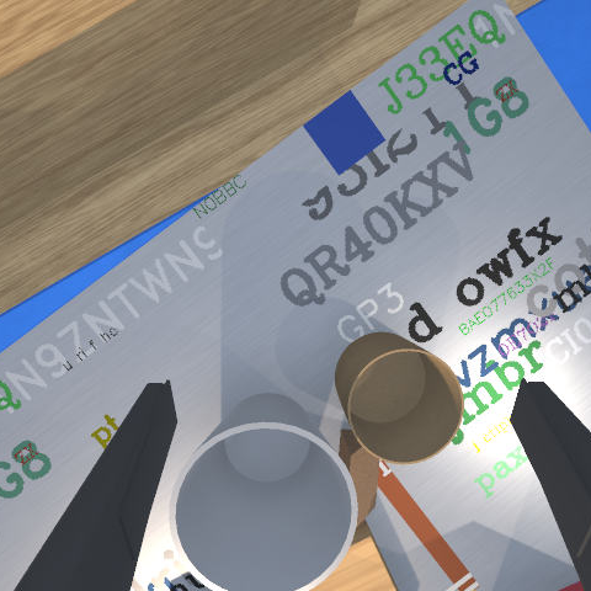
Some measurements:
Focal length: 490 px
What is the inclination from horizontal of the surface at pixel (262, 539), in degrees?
82 degrees
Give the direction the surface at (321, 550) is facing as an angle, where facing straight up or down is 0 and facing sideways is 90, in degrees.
82 degrees
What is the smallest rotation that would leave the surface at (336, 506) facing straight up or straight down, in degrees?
82 degrees
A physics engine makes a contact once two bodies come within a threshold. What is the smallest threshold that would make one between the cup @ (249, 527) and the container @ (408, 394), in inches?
0.5 inches
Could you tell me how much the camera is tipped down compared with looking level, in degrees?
85 degrees
